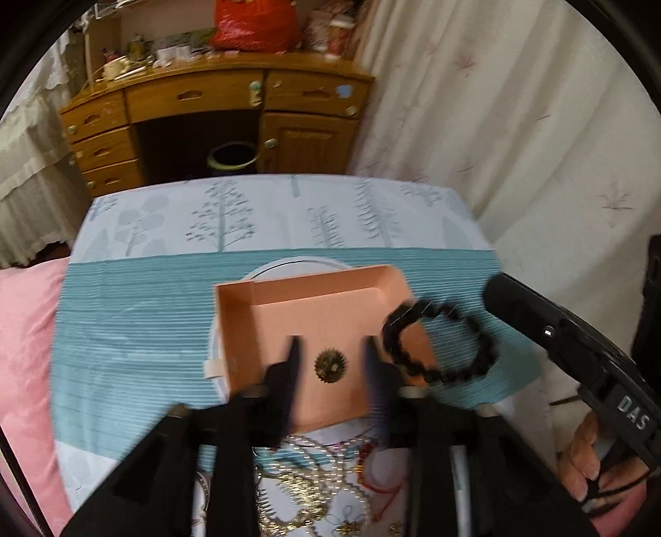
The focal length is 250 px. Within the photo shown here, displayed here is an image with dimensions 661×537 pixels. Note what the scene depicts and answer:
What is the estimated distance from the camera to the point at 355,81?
63.2cm

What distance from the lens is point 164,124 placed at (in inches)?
29.52

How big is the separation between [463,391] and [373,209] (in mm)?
271

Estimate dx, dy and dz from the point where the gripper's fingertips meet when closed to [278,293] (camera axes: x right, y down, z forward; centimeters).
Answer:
(-4.7, -2.2, 10.6)

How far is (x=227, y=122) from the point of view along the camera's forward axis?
87.0 centimetres

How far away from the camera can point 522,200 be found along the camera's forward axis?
32.2cm

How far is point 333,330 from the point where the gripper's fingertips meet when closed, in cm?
12.0

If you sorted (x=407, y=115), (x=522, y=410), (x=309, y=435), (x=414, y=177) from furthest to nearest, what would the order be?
(x=414, y=177) → (x=407, y=115) → (x=522, y=410) → (x=309, y=435)

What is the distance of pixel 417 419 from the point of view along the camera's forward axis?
0.064 m

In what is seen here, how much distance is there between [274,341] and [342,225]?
0.174 m

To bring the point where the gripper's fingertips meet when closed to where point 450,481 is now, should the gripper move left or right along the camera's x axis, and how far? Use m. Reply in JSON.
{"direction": "right", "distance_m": 0.029}

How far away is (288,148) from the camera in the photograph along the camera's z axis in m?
0.831

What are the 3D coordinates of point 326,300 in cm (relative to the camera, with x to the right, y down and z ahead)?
(-0.2, 2.2, 26.3)

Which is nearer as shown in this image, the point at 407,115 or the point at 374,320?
the point at 374,320

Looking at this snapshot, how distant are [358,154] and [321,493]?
930 millimetres

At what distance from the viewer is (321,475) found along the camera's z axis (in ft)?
0.576

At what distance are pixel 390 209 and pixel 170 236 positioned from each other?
306mm

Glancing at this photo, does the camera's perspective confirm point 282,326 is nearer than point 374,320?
Yes

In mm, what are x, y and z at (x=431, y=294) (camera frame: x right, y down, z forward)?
(127, 18, 300)

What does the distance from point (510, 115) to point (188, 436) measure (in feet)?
1.800

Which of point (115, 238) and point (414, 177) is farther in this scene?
point (414, 177)

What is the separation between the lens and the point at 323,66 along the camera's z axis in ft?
1.930

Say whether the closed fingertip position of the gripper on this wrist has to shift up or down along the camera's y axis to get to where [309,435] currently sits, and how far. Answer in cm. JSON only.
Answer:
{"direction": "down", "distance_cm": 10.2}

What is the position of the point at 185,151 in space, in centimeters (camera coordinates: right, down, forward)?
(-70.3, -63.1, 98.8)

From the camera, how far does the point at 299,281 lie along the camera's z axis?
226 mm

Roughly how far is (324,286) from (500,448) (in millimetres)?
214

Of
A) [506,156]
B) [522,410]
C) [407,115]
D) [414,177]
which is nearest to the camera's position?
[522,410]
